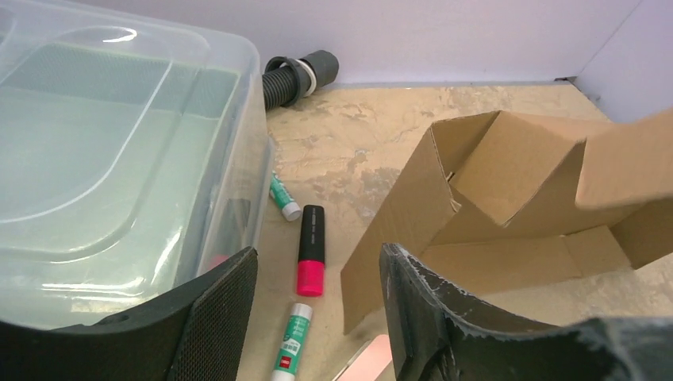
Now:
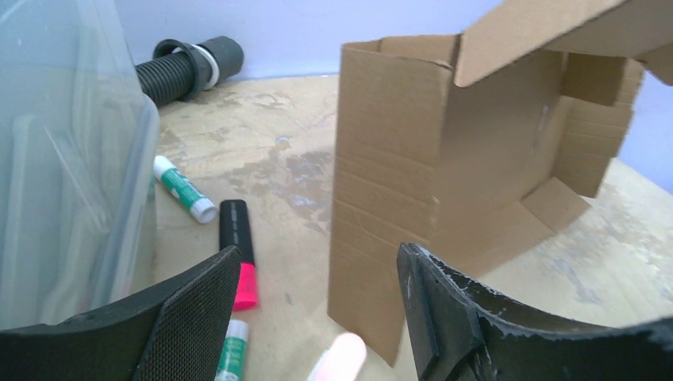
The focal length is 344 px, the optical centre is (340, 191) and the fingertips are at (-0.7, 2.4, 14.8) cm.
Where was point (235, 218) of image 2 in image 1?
[314, 222]
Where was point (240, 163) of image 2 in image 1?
[323, 170]
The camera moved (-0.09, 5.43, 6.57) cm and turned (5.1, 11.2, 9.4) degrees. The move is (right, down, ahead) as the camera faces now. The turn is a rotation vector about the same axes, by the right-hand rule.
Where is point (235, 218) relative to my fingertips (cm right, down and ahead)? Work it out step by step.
In image 1: (314, 222)
Lens distortion: small
With the camera's turn undone = (314, 222) rotated by (-5.1, -11.2, -9.4) degrees = (252, 264)
Parallax in y = 264 - 218 = 46 px
Pixels from centre = 264 - 191 = 73 px
Depth = (focal length * move down - pixels from centre * move ahead) / parallax = (344 * 5.43 - 73 * 6.57) / 46 = (1867.92 - 479.61) / 46 = 1388.31 / 46 = 30.2 cm
Right of the camera = (x - centre x) * depth / focal length = (235 - 340) * 30.2 / 344 = -9.2 cm
Down from the camera = (y - centre y) * depth / focal length = (218 - 191) * 30.2 / 344 = 2.4 cm
From the fingertips = (right, down, depth) - fingertips = (-9.2, 2.4, 30.2) - (-0.7, 2.4, 14.8) = (-8.5, 0.0, 15.4) cm
Would closing now pinch that exact spot? no
